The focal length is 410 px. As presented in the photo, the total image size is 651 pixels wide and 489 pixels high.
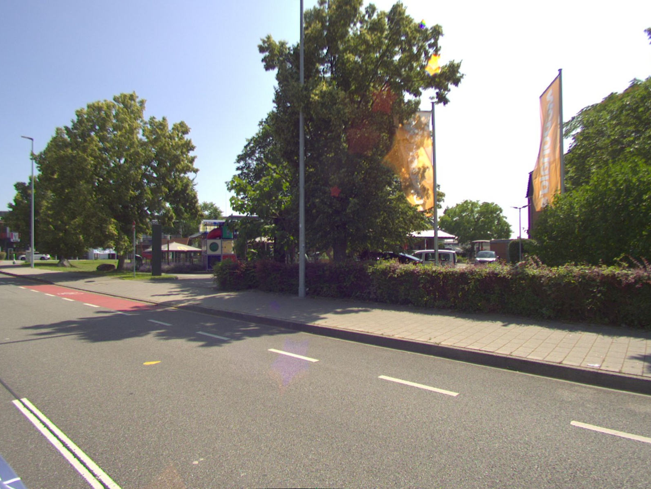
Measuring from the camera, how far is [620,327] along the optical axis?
24.0ft

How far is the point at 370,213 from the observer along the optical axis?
1247cm

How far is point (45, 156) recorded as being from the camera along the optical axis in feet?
71.3

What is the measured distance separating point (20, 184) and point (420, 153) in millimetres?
39245

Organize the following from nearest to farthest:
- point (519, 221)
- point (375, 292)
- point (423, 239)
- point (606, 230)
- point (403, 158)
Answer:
point (606, 230) → point (375, 292) → point (403, 158) → point (423, 239) → point (519, 221)

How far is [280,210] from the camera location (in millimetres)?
17546

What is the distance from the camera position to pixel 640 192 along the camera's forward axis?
8834 millimetres

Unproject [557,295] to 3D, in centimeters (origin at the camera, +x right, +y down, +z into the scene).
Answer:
(436, 93, 795)

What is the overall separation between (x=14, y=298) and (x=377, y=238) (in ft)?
39.9

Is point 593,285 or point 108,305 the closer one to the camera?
point 593,285

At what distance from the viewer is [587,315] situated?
25.6 ft

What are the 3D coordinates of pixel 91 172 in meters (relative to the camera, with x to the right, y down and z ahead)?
(-12.64, -3.78, 21.17)

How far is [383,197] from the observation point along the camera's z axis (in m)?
11.7

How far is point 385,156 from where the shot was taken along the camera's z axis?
1175 cm

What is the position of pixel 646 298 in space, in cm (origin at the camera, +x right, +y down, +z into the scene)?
(534, 87, 711)

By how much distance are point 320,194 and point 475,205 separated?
71661mm

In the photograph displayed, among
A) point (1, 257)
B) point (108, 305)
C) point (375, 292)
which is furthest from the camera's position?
point (1, 257)

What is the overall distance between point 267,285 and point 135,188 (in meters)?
15.5

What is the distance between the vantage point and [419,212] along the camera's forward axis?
13.2 metres

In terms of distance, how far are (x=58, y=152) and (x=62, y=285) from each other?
29.9 ft

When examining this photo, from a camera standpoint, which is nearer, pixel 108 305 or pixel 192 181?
pixel 108 305

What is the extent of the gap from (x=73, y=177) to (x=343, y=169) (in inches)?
656

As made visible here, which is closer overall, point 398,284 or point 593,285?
point 593,285
